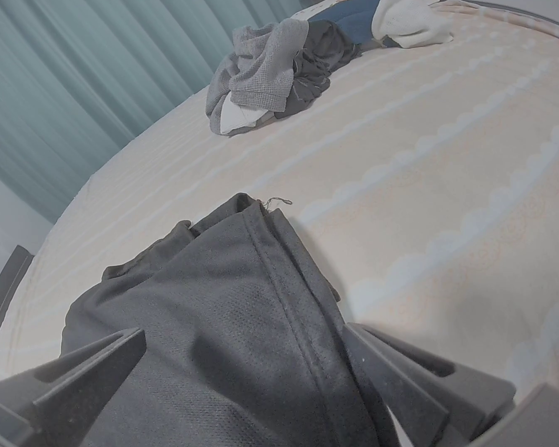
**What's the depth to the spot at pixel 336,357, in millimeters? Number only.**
91

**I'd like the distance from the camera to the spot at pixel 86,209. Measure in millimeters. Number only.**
580

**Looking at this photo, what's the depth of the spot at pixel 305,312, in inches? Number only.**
4.2

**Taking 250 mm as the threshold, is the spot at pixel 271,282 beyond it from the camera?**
Nope

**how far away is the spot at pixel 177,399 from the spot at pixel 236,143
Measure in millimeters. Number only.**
315

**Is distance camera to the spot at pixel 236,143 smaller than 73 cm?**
Yep

